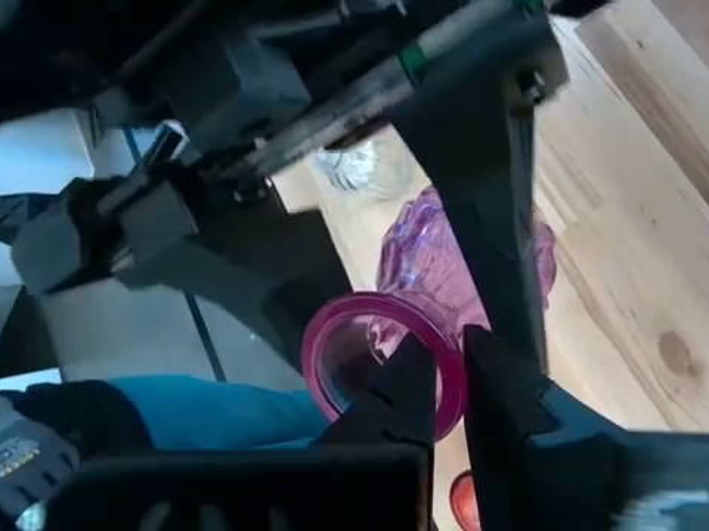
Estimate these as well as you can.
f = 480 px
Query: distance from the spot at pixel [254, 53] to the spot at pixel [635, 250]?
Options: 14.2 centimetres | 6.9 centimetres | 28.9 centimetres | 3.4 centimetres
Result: 28.9 centimetres
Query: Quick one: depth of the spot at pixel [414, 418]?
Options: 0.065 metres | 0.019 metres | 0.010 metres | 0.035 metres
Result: 0.065 metres
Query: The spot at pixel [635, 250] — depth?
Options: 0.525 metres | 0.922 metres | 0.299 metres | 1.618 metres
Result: 0.299 metres
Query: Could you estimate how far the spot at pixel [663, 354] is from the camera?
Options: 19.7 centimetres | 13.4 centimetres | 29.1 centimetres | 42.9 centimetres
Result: 29.1 centimetres
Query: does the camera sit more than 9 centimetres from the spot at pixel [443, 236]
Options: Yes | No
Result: Yes
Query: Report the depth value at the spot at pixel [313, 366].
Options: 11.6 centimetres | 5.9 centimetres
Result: 11.6 centimetres
